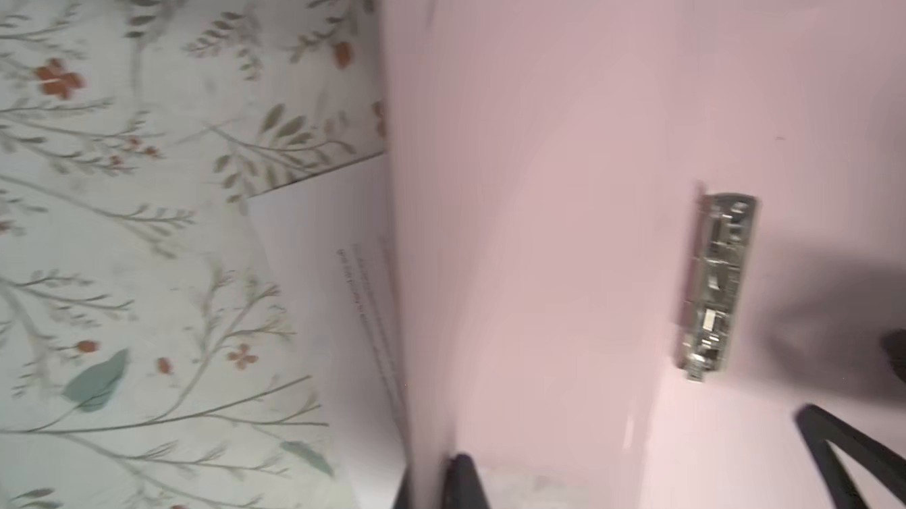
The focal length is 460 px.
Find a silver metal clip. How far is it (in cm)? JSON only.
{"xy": [728, 217], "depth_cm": 25.0}
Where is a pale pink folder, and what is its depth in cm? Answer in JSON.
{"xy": [687, 96], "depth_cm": 23.6}
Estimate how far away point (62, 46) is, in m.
0.171
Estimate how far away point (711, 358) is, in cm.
26.9
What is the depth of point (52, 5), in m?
0.168
